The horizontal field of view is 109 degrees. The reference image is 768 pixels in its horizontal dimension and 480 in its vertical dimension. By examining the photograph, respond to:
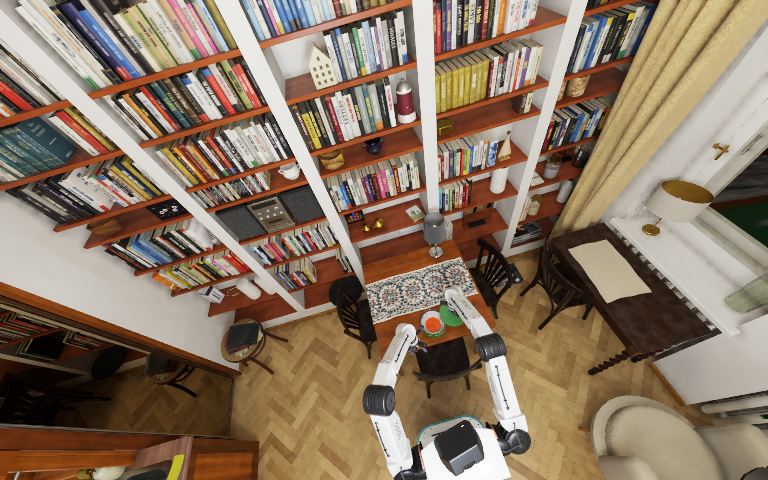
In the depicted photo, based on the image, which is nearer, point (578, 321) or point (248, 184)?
point (248, 184)

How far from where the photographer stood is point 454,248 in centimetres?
219.3

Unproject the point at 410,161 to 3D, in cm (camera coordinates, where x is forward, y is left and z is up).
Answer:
(170.1, -16.3, 48.3)

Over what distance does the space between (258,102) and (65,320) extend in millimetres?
1557

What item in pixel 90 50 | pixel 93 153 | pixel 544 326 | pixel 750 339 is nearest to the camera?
pixel 90 50

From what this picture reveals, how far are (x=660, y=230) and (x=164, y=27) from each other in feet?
9.644

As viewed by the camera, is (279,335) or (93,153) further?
(279,335)

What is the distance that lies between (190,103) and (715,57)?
7.486 feet

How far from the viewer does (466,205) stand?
2.123m

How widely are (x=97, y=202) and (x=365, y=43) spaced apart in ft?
5.216

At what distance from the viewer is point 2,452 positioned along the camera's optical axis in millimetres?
1102

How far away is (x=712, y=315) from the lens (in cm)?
155.5

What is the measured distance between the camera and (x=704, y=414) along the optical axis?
192.6 cm

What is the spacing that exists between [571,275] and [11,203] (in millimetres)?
3284

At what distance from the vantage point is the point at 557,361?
2273mm

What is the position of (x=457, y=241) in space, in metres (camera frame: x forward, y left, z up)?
(2.455, -0.652, -0.013)

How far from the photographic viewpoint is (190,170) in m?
1.439

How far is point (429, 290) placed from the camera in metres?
2.016

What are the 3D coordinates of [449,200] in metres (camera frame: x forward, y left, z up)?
(2.050, -0.485, 0.293)

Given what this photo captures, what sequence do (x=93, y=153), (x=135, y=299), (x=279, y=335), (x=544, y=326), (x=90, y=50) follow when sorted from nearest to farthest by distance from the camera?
(x=90, y=50) < (x=93, y=153) < (x=135, y=299) < (x=544, y=326) < (x=279, y=335)

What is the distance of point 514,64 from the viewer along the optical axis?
4.535ft

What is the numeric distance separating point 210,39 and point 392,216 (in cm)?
147.7
